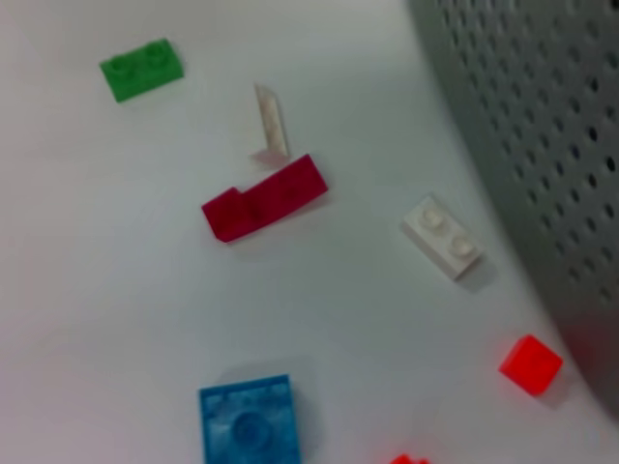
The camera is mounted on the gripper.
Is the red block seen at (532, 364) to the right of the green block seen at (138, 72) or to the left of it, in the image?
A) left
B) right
B)
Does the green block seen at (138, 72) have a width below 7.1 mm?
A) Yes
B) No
B)
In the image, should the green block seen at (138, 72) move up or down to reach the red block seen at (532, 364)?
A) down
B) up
A)
